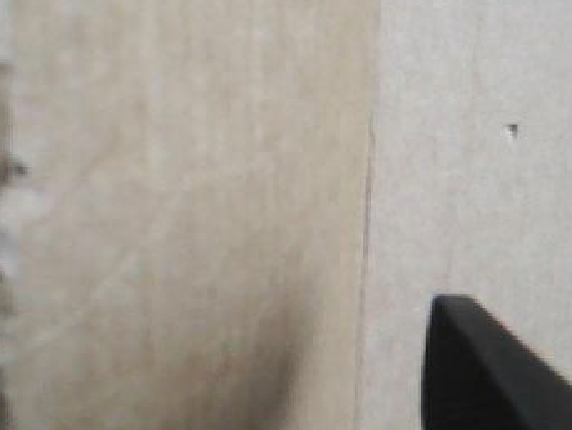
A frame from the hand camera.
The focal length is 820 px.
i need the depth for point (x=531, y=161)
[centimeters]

20.0

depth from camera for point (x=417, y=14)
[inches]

6.6

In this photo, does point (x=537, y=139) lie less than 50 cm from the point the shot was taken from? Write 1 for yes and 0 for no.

1

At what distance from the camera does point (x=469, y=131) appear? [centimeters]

18.5

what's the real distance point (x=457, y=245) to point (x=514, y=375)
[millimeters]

98

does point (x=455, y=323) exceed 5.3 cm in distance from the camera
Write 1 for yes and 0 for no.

1

